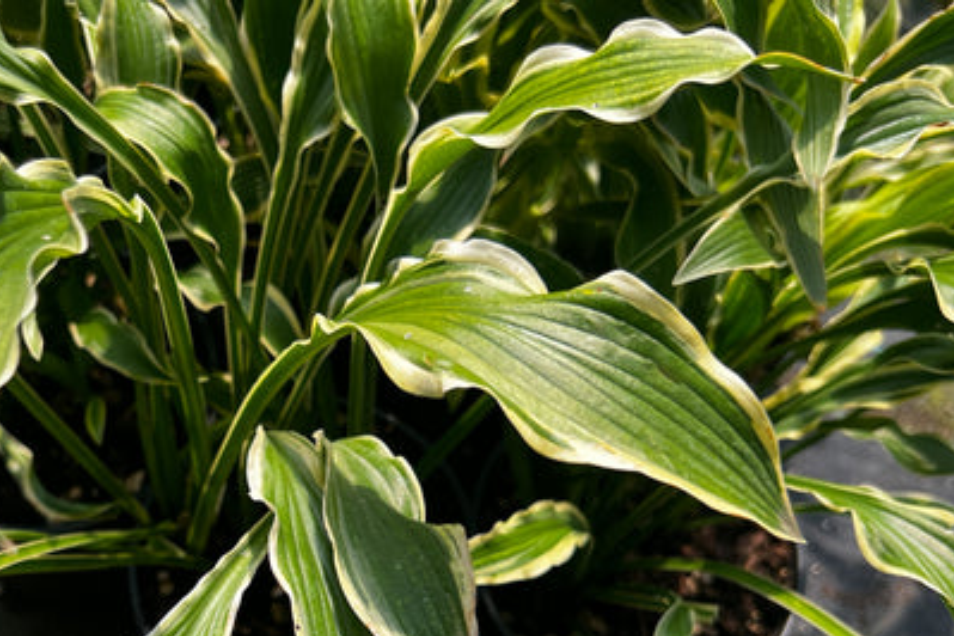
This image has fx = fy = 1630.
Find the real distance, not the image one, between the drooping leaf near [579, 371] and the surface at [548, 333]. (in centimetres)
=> 1.9 cm
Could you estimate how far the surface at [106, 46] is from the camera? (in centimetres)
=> 72.9 cm
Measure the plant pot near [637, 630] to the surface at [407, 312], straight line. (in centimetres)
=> 33.9 cm
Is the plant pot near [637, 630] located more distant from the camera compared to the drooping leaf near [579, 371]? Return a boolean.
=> true
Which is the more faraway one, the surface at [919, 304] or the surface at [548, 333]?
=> the surface at [919, 304]
